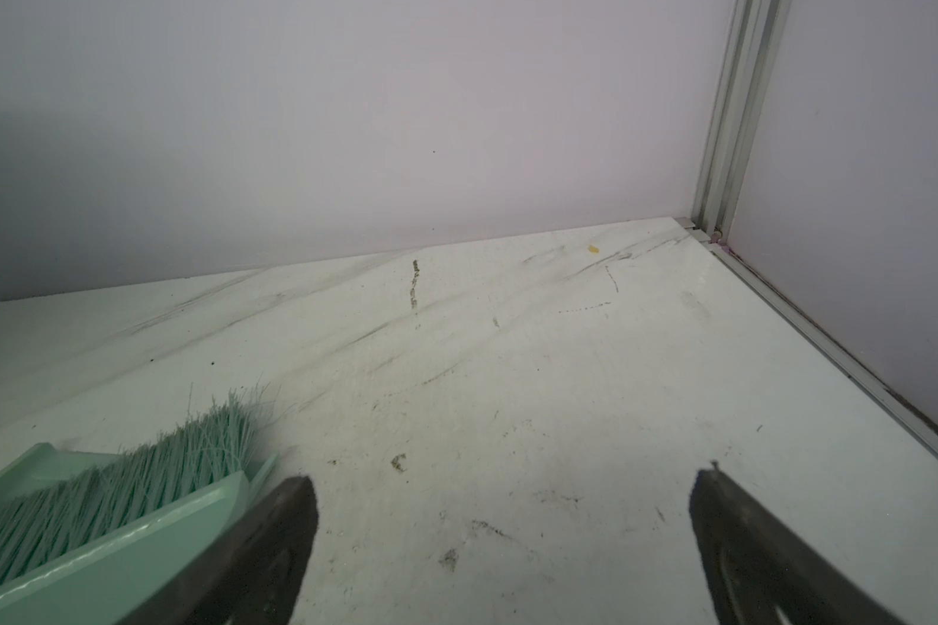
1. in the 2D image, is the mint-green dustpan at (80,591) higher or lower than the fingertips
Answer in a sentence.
In the 2D image, the mint-green dustpan at (80,591) appears lower than the fingertips.
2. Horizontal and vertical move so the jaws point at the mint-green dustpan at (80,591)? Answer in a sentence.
Move 19 centimetres to the left and 12 centimetres down to align with the mint-green dustpan at (80,591).
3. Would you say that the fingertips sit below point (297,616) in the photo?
No.
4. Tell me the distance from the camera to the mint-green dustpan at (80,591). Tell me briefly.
Looks like 18 centimetres.
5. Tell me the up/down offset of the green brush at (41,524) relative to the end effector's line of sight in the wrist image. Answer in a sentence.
Nudge it 11 centimetres down.
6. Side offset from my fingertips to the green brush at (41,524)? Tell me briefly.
For the green brush at (41,524): 22 centimetres to the left.
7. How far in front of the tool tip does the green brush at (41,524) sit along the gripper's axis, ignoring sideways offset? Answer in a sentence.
It's 6 centimetres.
